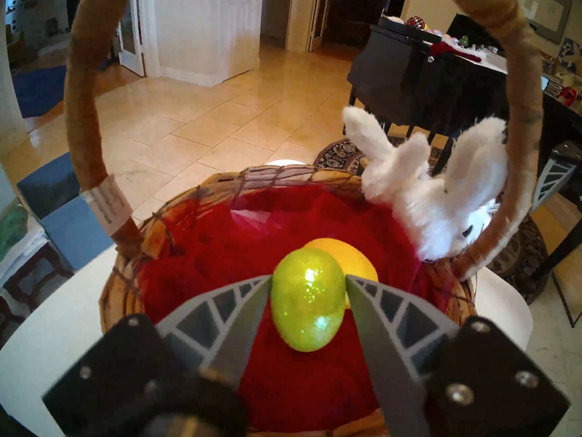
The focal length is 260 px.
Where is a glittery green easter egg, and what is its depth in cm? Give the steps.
Pixel: (308, 297)
Edge pixels: (308, 246), (308, 352)
Size in the image = 352 − 246 = 106 px
Real size ≈ 4.8 cm
Distance = focal length × real size / size in the image = 260 × 4.8 / 106 = 11.8 cm
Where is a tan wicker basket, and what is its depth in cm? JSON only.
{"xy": [123, 297], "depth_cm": 12.7}
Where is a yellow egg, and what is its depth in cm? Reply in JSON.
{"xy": [355, 257], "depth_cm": 15.3}
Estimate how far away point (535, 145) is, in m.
0.086
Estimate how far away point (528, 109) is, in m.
0.076
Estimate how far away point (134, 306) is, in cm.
12.8
